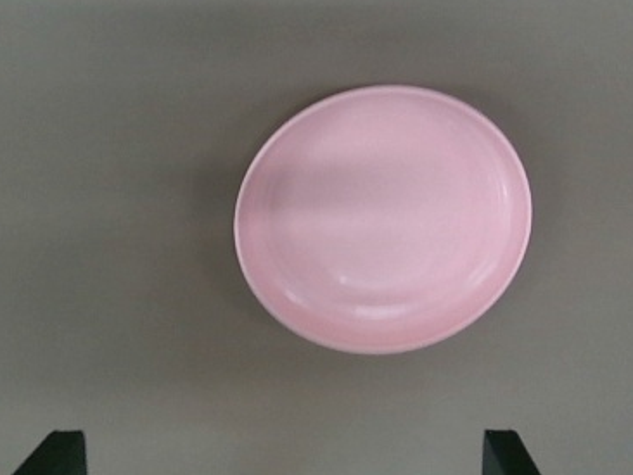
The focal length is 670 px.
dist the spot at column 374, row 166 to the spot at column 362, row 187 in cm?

1.7 cm

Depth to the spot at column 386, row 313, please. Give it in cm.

50.1 cm

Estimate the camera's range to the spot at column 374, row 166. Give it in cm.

44.9 cm

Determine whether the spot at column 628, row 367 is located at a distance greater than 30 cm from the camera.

yep

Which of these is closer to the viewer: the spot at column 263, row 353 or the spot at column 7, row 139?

the spot at column 7, row 139

